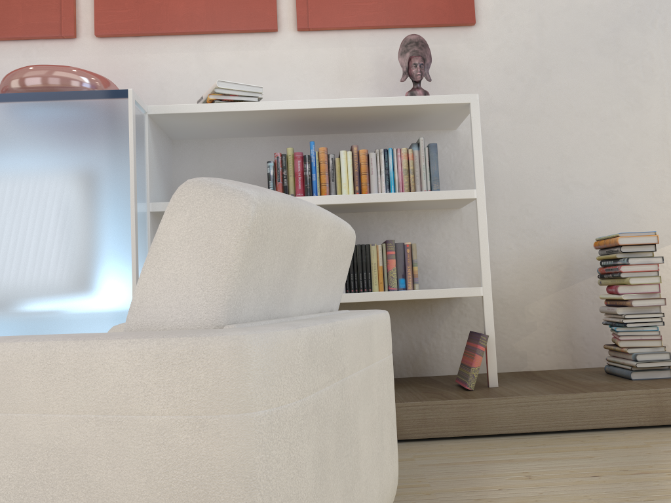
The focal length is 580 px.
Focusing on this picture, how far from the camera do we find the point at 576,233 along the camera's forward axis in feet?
10.6

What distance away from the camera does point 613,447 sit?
86.8 inches

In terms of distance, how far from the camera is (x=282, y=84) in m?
3.24

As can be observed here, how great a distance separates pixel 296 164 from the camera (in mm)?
2808

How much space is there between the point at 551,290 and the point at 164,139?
7.34ft

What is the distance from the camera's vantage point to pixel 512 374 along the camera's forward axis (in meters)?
3.07

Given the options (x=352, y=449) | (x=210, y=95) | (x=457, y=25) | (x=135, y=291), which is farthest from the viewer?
(x=457, y=25)

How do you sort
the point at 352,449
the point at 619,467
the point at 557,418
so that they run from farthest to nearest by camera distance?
the point at 557,418
the point at 619,467
the point at 352,449

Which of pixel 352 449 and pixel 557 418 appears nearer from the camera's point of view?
pixel 352 449

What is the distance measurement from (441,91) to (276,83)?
0.93 m

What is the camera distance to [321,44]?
326cm

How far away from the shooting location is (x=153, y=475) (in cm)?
82

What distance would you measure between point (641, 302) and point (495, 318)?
0.73 metres

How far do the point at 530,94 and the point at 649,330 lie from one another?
1.42 metres

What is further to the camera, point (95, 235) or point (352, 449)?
point (95, 235)

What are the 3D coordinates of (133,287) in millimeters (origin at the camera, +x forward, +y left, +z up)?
(2455, 854, -154)

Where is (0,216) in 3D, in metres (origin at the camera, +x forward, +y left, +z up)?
(2.46, 1.42, 0.15)

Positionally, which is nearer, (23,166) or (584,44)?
(23,166)

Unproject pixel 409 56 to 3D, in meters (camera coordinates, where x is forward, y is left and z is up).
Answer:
(3.02, -0.39, 1.01)

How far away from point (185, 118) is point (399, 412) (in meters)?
1.70

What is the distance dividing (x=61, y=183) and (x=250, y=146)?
1.05 metres

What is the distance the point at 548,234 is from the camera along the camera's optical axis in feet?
10.6

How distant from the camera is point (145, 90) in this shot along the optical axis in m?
3.21
